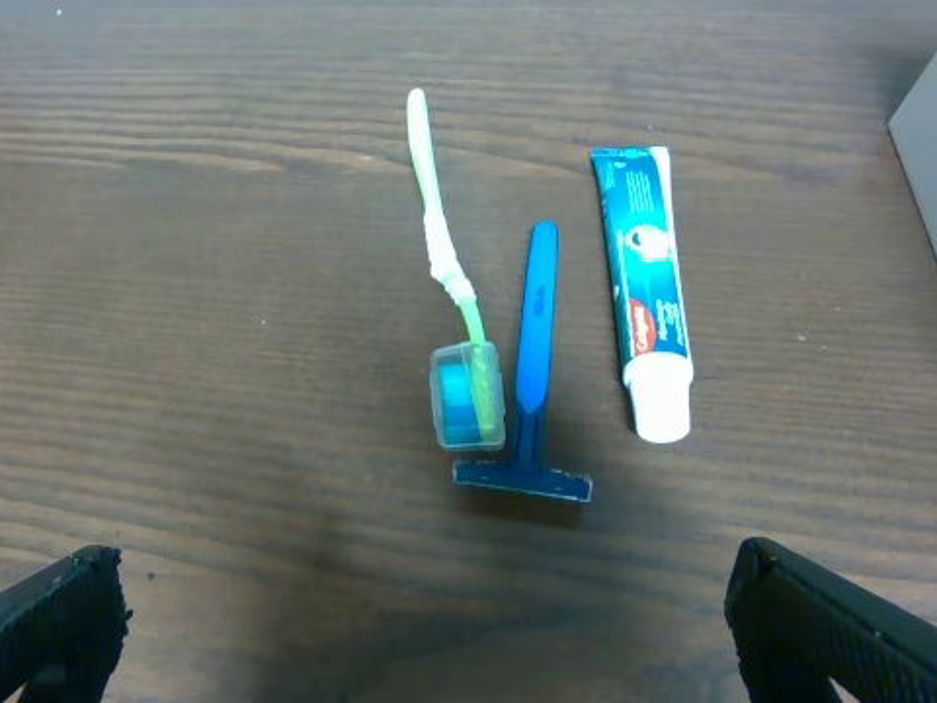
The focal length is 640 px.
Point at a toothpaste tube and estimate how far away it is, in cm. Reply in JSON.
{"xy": [631, 166], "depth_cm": 25.7}
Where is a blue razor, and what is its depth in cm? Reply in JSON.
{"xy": [518, 475], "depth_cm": 19.5}
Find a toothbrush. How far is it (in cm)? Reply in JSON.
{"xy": [444, 264], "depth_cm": 25.1}
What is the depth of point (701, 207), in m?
0.264
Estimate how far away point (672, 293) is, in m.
0.216
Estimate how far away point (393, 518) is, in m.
0.199
